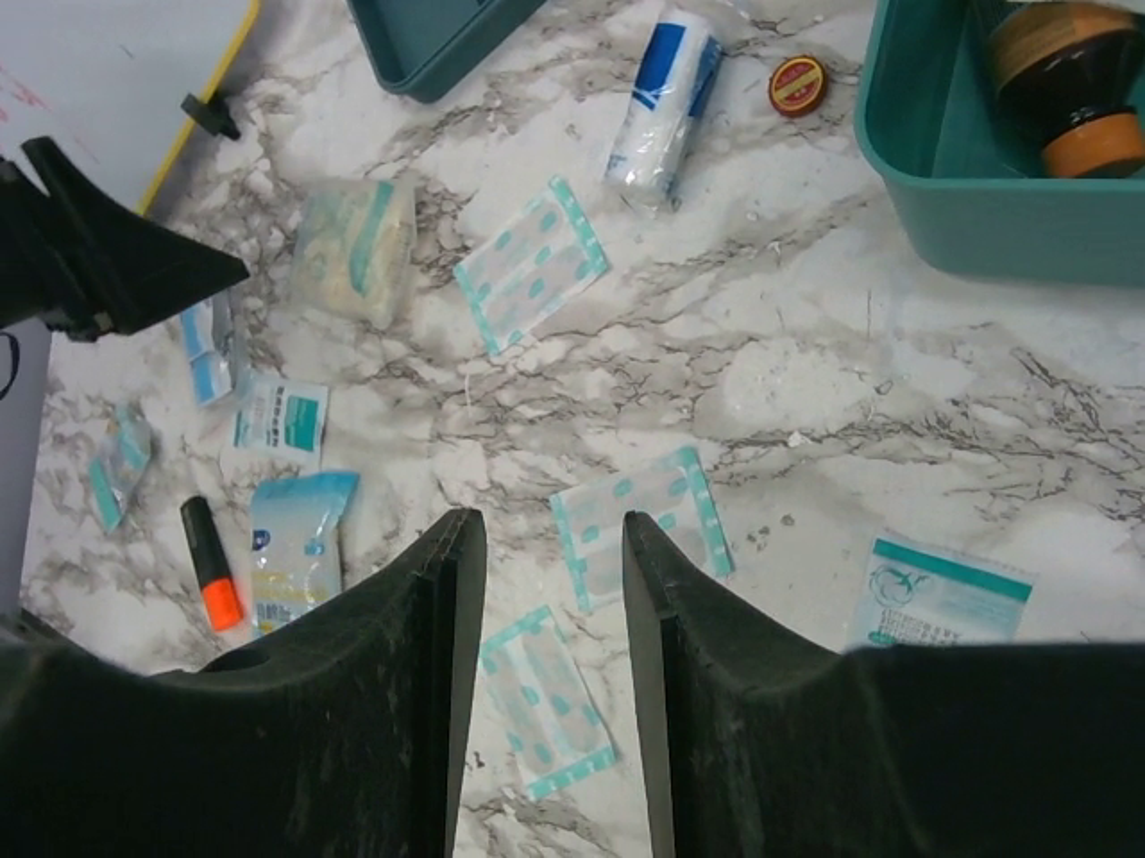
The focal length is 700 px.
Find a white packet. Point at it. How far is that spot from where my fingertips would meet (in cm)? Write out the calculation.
Where the fingertips would meet: pixel (550, 526), depth ≈ 14.9 cm
White packet: pixel (279, 420), depth ≈ 50.2 cm
Forward = object depth − fingertip depth = 50.2 − 14.9 = 35.3 cm
Right of the fingertips ≈ -20.8 cm
Down from the fingertips ≈ -2.9 cm
Distance = √(forward² + right² + down²) = √(35.3² + (-20.8)² + (-2.9)²) = 41.1 cm
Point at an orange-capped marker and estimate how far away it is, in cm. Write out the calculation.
Pixel: (212, 571)
Edge pixels: (192, 500), (229, 628)
Size in the image = √((229 − 192)² + (628 − 500)²) = 133 px
Actual size ≈ 10.5 cm
Distance = focal length × actual size / size in the image = 700 × 10.5 / 133 = 55.3 cm
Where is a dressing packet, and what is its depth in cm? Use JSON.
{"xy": [120, 460], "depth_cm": 58.8}
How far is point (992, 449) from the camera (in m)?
0.28
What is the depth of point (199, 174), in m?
0.57
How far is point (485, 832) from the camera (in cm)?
40.3
